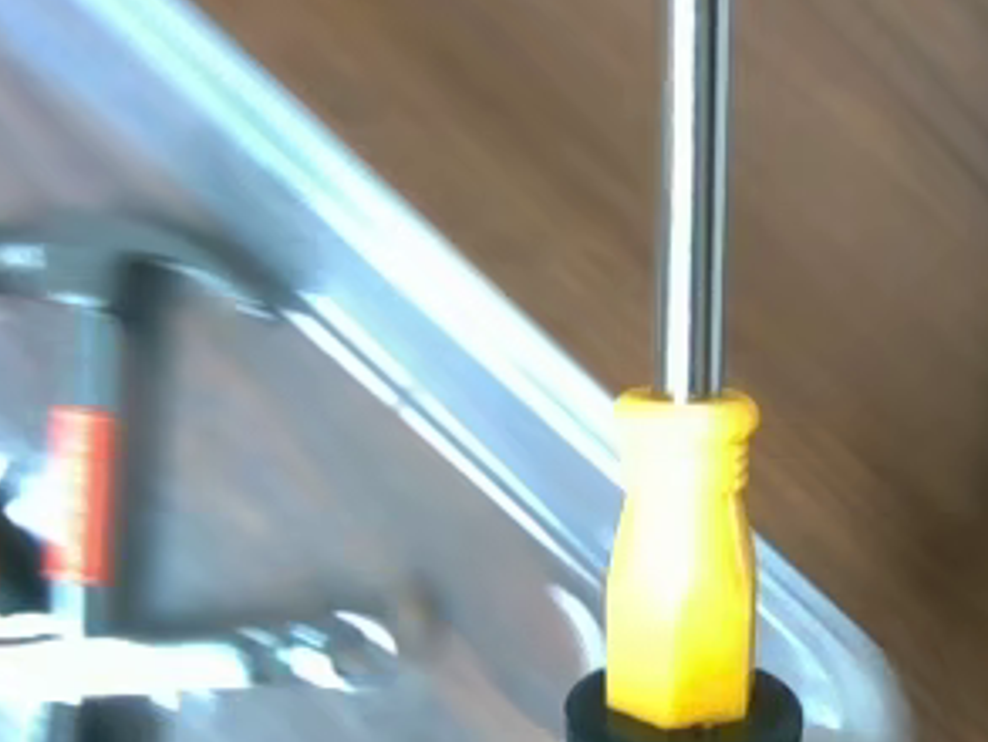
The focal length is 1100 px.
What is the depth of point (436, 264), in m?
0.258
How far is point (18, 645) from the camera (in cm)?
23.2
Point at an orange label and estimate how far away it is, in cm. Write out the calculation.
Location: (79, 433)
Edge pixels: (80, 409), (80, 581)
Span in the image = 581 - 409 = 172 px
True span ~ 3.7 cm
Depth = focal length * true span / span in the image = 1100 * 3.7 / 172 = 23.7 cm
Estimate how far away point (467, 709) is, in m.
0.249
